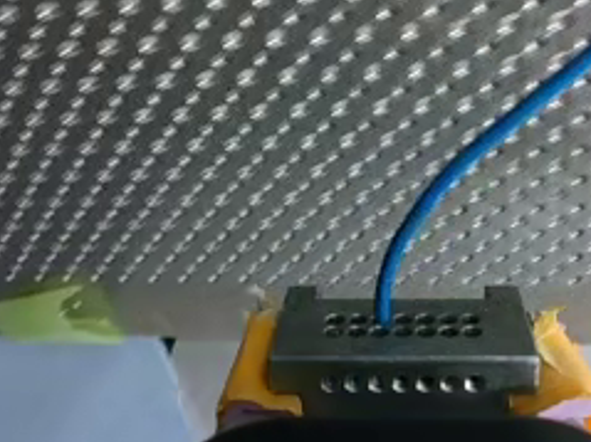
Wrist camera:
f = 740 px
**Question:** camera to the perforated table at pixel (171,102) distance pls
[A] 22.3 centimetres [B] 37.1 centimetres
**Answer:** B

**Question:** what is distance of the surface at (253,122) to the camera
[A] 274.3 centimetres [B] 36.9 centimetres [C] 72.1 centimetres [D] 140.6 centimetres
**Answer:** B

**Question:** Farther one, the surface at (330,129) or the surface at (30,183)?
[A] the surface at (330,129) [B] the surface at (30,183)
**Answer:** B

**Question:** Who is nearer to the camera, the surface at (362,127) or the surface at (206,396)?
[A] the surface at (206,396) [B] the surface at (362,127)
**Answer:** B

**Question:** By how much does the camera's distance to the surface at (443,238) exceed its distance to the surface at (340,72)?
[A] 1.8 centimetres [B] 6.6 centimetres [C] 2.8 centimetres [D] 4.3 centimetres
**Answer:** B

